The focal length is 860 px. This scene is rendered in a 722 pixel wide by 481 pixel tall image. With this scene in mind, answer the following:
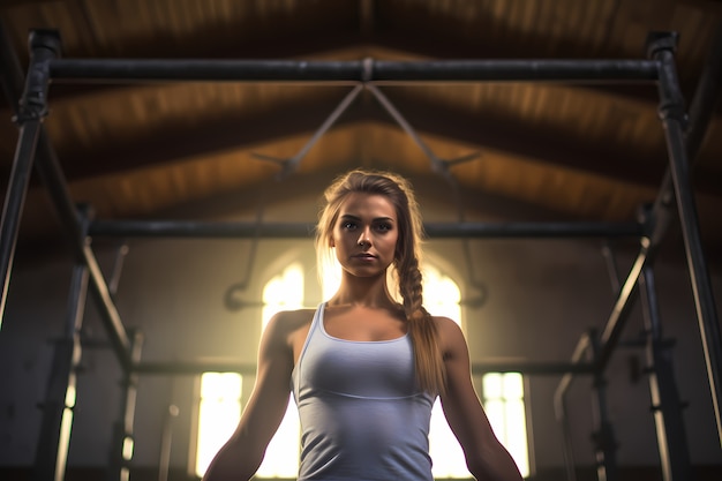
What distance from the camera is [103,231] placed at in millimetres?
5391

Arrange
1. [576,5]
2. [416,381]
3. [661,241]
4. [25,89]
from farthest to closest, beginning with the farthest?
[576,5], [661,241], [25,89], [416,381]

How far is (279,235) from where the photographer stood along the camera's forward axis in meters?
5.48

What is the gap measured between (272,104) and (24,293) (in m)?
3.13

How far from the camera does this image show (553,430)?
8094mm

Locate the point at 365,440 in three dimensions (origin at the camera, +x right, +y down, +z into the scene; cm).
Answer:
(1, 28, 121)

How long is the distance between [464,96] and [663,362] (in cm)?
373

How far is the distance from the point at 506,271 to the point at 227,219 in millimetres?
2965

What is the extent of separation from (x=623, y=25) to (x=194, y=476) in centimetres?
532

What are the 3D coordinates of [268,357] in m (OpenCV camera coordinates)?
(-0.15, 0.19, 1.39)

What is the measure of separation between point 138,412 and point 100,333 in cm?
92

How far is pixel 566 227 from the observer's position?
216 inches

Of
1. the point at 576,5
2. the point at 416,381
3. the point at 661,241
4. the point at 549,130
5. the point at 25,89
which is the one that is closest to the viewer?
the point at 416,381

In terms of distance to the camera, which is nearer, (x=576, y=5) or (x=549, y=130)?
(x=576, y=5)

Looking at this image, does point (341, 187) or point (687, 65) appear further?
point (687, 65)

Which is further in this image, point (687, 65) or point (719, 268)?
point (719, 268)

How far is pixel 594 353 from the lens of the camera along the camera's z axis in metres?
6.46

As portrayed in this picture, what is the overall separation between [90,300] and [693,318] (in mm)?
6037

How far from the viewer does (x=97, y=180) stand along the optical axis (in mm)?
7758

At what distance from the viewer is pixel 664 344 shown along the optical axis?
4809 mm

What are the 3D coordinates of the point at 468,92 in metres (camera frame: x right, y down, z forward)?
(0.97, -1.32, 7.70)

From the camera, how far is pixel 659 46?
145 inches

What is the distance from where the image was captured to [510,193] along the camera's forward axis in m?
9.16
